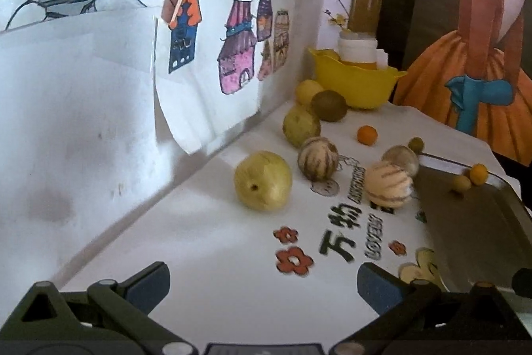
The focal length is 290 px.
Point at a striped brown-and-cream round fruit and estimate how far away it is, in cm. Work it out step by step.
Pixel: (317, 158)
Edges: (306, 178), (329, 141)
Span in pixels = sqrt((329 - 306)^2 + (178 - 141)^2) = 44 px
Real span: about 5.0 cm
Depth = focal length * real span / span in pixels = 290 * 5.0 / 44 = 33.0 cm
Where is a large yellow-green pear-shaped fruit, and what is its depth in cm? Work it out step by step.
Pixel: (263, 186)
Edges: (262, 150), (262, 211)
Span in pixels = 211 - 150 = 61 px
Real span: about 5.4 cm
Depth = focal length * real span / span in pixels = 290 * 5.4 / 61 = 25.7 cm
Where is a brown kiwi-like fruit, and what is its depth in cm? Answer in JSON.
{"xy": [329, 105], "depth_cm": 47.8}
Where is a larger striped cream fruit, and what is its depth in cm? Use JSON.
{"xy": [388, 184], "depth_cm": 27.8}
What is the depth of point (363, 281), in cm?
12.6
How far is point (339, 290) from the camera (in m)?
0.209
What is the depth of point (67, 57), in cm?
13.1
